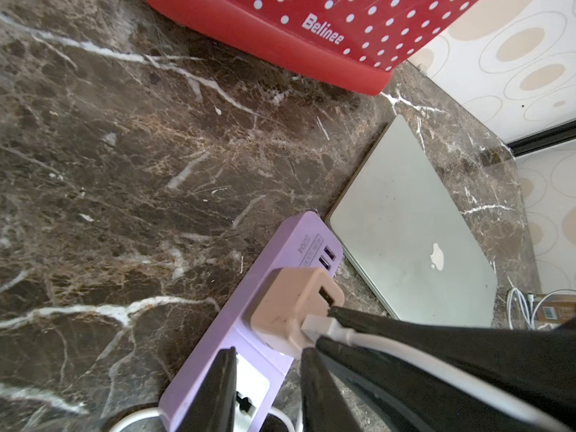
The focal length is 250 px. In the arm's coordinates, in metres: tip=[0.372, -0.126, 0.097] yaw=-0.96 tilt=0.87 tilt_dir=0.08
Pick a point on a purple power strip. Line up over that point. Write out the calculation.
Purple power strip: pixel (302, 244)
Going straight down, the gripper lands at: (205, 332)
Offset right in the picture ~ 0.064 m
Offset up in the picture ~ 0.055 m
Picture right, in the arm's axes = (cos(yaw), sin(yaw)) = (cos(-0.96), sin(-0.96)) = (0.574, -0.819)
Picture up, in the arm's axes = (-sin(yaw), cos(yaw)) = (0.819, 0.574)
Move = offset right * picture right + offset up * picture up = 0.064 * (0.574, -0.819) + 0.055 * (0.819, 0.574) = (0.082, -0.021) m
Target = tip + move = (0.372, -0.126) + (0.082, -0.021) = (0.454, -0.147) m
Length of the move = sqrt(0.082**2 + (-0.021)**2) = 0.085 m
Lined up to begin with (within 0.02 m)? 0.085 >= 0.02, so no
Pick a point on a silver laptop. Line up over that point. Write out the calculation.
Silver laptop: pixel (396, 221)
Going straight down, the gripper lands at: (205, 332)
Offset right in the picture ~ 0.214 m
Offset up in the picture ~ 0.093 m
Picture right, in the arm's axes = (cos(yaw), sin(yaw)) = (cos(-0.96), sin(-0.96)) = (0.574, -0.819)
Picture up, in the arm's axes = (-sin(yaw), cos(yaw)) = (0.819, 0.574)
Move = offset right * picture right + offset up * picture up = 0.214 * (0.574, -0.819) + 0.093 * (0.819, 0.574) = (0.199, -0.122) m
Target = tip + move = (0.372, -0.126) + (0.199, -0.122) = (0.571, -0.248) m
Length of the move = sqrt(0.199**2 + (-0.122)**2) = 0.233 m
Lined up to begin with (within 0.02 m)? 0.233 >= 0.02, so no
